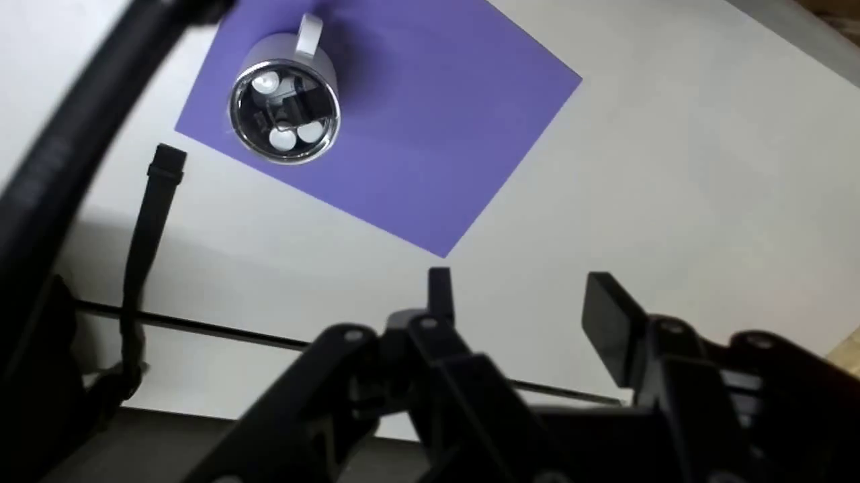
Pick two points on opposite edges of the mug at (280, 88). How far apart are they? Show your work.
Actual size ≈ 11.3 cm
Endpoints: (268, 36), (299, 163)
Size in pixels = sqrt((299 - 268)^2 + (163 - 36)^2) = 131 px
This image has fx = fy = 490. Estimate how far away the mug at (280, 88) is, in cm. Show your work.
Distance from the camera = focal length * actual size / size in pixels = 490 * 11.3 / 131 = 42.3 cm
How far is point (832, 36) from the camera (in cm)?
56.0
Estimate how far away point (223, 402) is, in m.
0.70
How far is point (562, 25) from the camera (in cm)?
48.8
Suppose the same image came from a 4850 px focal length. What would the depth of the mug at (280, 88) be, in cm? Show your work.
Distance from the camera = focal length * actual size / size in pixels = 4850 * 11.3 / 131 = 418.4 cm
